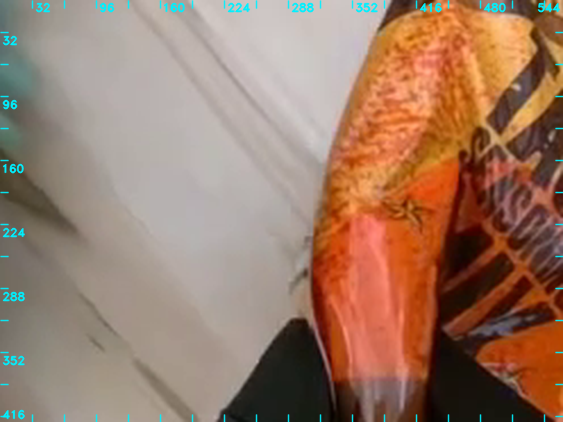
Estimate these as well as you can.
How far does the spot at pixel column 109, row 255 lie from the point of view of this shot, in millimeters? 179 millimeters
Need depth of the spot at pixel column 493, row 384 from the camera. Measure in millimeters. 83 millimeters
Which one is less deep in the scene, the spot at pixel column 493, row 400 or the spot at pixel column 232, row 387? the spot at pixel column 493, row 400
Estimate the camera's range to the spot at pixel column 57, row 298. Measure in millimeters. 180 millimeters
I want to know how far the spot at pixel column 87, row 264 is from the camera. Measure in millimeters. 180 millimeters
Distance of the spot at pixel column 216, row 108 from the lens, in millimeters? 180 millimeters
